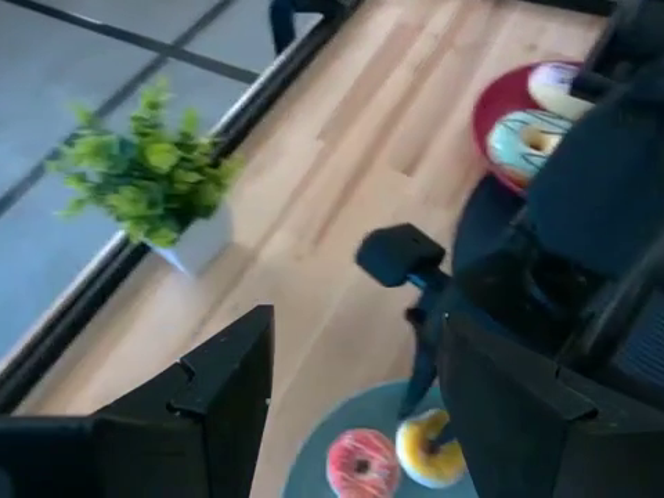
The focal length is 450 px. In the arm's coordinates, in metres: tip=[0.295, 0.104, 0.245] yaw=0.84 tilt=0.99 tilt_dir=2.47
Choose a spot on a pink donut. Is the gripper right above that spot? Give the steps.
Pink donut: at (363, 462)
Going straight down, the gripper lands at: (369, 493)
Gap right in the image ≈ -0.003 m
Gap up in the image ≈ 0.016 m
Image right, in the arm's axes = (cos(yaw), sin(yaw)) = (cos(0.84), sin(0.84)) = (0.667, 0.745)
Image up, in the arm's axes = (-sin(yaw), cos(yaw)) = (-0.745, 0.667)
Move = gap right × image right + gap up × image up = -0.003 × (0.667, 0.745) + 0.016 × (-0.745, 0.667) = (-0.014, 0.008) m
Target = tip + move = (0.295, 0.104) + (-0.014, 0.008) = (0.281, 0.112) m
Length of the move = √((-0.014)² + 0.008²) = 0.016 m
Lined up (within 0.02 m)? 0.016 < 0.02, so yes
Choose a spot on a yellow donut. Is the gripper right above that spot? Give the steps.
Yellow donut: at (436, 469)
Going straight down, the gripper lands at: (369, 493)
Gap right in the image ≈ 0.044 m
Gap up in the image ≈ 0.010 m
Image right, in the arm's axes = (cos(yaw), sin(yaw)) = (cos(0.84), sin(0.84)) = (0.667, 0.745)
Image up, in the arm's axes = (-sin(yaw), cos(yaw)) = (-0.745, 0.667)
Move = gap right × image right + gap up × image up = 0.044 × (0.667, 0.745) + 0.010 × (-0.745, 0.667) = (0.022, 0.039) m
Target = tip + move = (0.295, 0.104) + (0.022, 0.039) = (0.317, 0.143) m
Length of the move = √(0.022² + 0.039²) = 0.045 m
Lined up (within 0.02 m)? 0.045 ≥ 0.02, so no
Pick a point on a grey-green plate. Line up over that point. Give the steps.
Grey-green plate: at (368, 410)
Going straight down, the gripper lands at: (369, 493)
Gap right in the image ≈ 0.004 m
Gap up in the image ≈ 0.053 m
Image right, in the arm's axes = (cos(yaw), sin(yaw)) = (cos(0.84), sin(0.84)) = (0.667, 0.745)
Image up, in the arm's axes = (-sin(yaw), cos(yaw)) = (-0.745, 0.667)
Move = gap right × image right + gap up × image up = 0.004 × (0.667, 0.745) + 0.053 × (-0.745, 0.667) = (-0.037, 0.038) m
Target = tip + move = (0.295, 0.104) + (-0.037, 0.038) = (0.258, 0.142) m
Length of the move = √((-0.037)² + 0.038²) = 0.053 m
Lined up already (within 0.02 m)? 0.053 ≥ 0.02, so no
